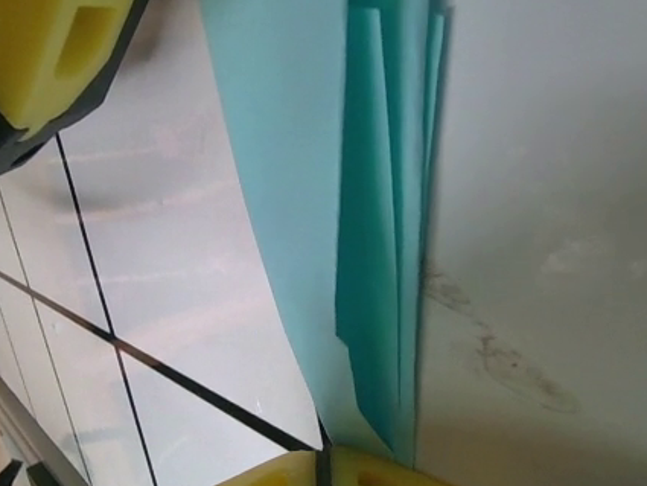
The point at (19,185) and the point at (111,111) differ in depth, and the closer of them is the point at (111,111).
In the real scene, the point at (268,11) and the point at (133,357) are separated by 11.8 cm, point to point.
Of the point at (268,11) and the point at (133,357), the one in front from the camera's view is the point at (268,11).
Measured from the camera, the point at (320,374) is 9.1 cm away.
